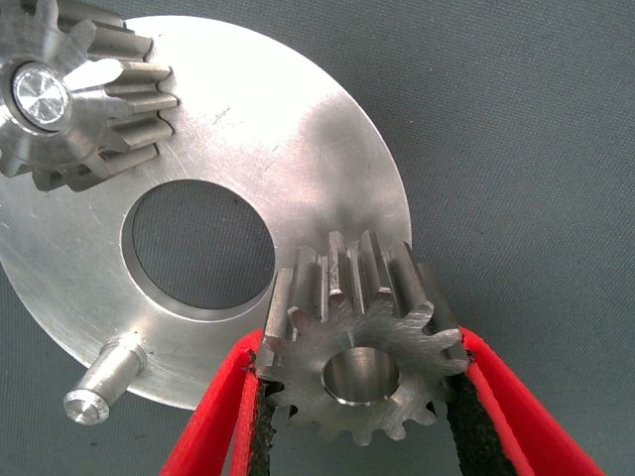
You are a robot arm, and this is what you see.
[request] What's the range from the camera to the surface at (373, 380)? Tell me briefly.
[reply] In this image, the depth of the surface at (373, 380) is roughly 8.1 centimetres.
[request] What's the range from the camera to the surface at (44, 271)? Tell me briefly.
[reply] In this image, the depth of the surface at (44, 271) is roughly 12.5 centimetres.
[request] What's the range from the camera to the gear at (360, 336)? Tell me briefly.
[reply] In this image, the depth of the gear at (360, 336) is roughly 7.3 centimetres.
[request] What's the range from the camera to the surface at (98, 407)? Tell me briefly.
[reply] In this image, the depth of the surface at (98, 407) is roughly 11.6 centimetres.
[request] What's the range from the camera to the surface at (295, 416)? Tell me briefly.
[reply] In this image, the depth of the surface at (295, 416) is roughly 8.1 centimetres.
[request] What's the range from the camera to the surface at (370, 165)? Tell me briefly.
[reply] In this image, the depth of the surface at (370, 165) is roughly 10.9 centimetres.
